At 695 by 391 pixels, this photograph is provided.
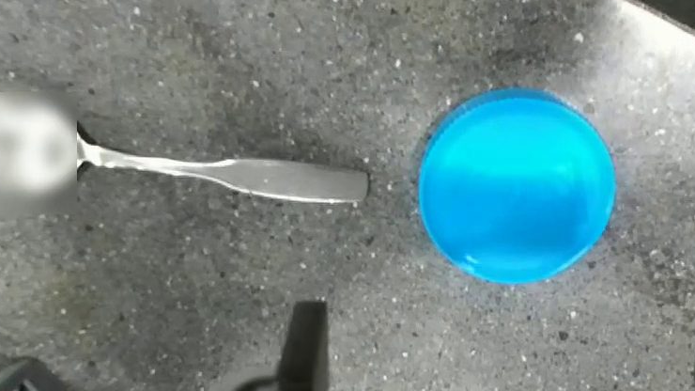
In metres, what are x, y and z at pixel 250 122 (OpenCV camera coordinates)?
(-0.038, -0.028, 0.274)

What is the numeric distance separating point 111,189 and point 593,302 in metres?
0.21

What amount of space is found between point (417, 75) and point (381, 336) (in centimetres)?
11.3

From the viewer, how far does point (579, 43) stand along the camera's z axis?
25.2 centimetres

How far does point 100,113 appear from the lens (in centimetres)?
28.1

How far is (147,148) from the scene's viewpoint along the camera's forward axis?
0.930ft

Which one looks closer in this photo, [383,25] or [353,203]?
[383,25]

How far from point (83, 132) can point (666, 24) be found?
0.23 metres

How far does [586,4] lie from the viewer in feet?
0.81

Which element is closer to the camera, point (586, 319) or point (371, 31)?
point (371, 31)

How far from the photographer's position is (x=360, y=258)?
288 mm

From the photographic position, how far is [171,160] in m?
0.28

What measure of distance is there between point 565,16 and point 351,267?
128mm

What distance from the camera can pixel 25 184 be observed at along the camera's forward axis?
278 millimetres

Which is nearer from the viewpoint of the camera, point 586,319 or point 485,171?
point 485,171

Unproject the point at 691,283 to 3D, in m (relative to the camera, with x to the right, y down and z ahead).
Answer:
(0.141, 0.036, 0.274)

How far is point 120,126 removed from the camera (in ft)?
0.92

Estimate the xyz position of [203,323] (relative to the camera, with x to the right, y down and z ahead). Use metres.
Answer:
(-0.064, 0.057, 0.307)

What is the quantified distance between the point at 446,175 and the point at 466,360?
0.301ft

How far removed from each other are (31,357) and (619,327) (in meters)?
0.27

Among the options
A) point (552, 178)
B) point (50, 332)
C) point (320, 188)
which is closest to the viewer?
point (552, 178)

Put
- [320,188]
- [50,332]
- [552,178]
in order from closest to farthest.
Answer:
1. [552,178]
2. [320,188]
3. [50,332]

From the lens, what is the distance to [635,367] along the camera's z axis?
288mm
